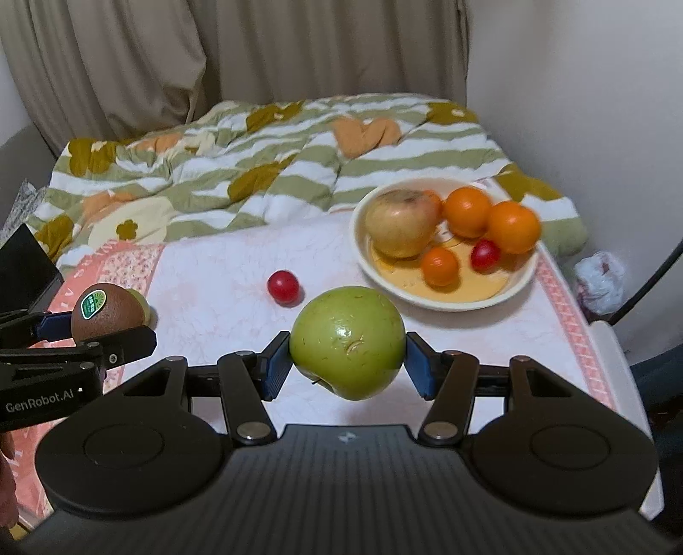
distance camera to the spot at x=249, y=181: 30.1 in
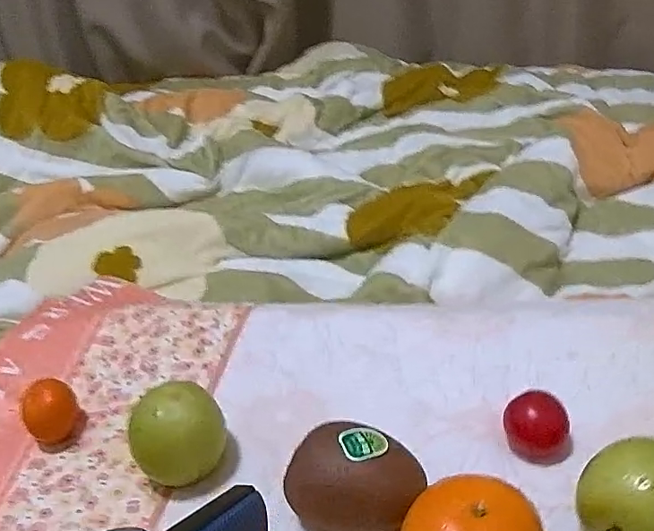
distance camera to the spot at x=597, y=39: 52.0 in
